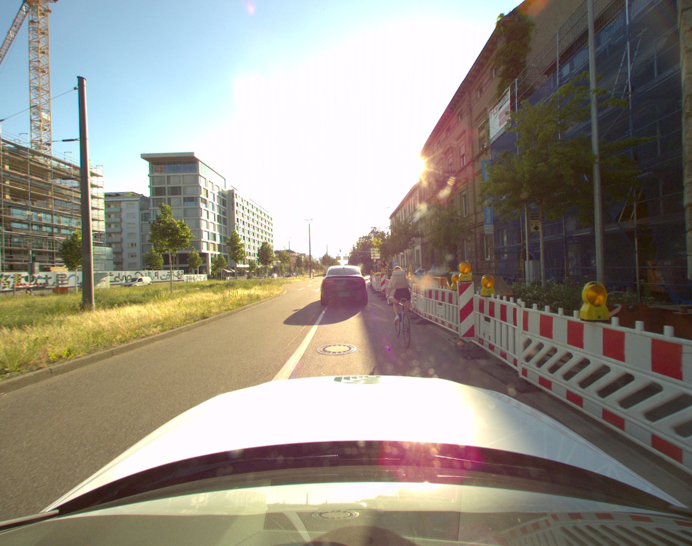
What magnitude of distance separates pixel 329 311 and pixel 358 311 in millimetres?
1090

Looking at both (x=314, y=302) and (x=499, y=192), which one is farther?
(x=314, y=302)

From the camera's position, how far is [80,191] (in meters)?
11.9

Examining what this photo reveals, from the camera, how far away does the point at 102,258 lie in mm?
63990

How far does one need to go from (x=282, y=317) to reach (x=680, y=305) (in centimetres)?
870

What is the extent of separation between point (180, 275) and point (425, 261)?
51.2 metres

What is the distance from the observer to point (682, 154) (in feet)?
11.7

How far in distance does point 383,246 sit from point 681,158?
35357 mm

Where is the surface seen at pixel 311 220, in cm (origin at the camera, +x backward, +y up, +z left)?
(-6007, 1095, 725)

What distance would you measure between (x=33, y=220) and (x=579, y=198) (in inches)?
2389

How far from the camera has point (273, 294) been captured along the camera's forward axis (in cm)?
1687

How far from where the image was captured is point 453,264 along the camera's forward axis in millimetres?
26777

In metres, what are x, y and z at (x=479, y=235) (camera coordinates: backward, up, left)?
(-20.41, 2.69, -9.63)

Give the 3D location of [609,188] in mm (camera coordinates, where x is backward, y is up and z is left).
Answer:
(-7872, 2364, -7484)

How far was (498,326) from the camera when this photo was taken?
4433 mm

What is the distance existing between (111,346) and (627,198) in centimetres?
1287

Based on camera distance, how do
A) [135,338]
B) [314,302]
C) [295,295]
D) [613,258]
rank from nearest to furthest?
[135,338] → [613,258] → [314,302] → [295,295]

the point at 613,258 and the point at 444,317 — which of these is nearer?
the point at 444,317

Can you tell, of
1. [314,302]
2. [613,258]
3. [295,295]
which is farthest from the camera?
[295,295]

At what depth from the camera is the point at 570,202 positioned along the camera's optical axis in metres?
7.70

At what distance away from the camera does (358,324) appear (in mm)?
7949

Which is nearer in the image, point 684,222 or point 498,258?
point 684,222

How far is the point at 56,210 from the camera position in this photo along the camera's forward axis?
44639 mm
